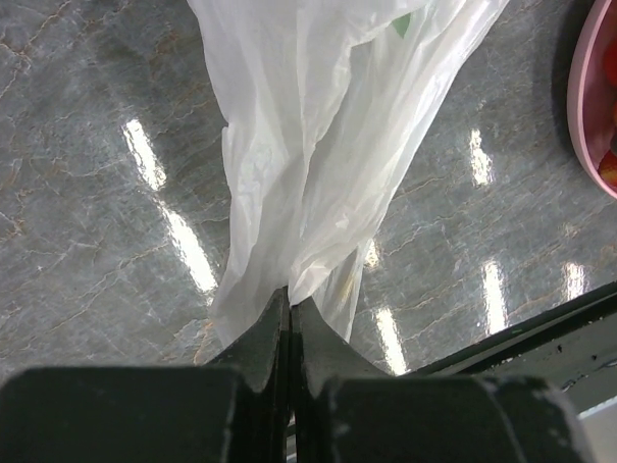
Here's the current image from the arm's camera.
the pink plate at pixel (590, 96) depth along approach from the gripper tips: 16.7 centimetres
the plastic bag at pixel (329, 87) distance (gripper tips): 8.0 centimetres
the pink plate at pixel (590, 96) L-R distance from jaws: right 20.1 centimetres
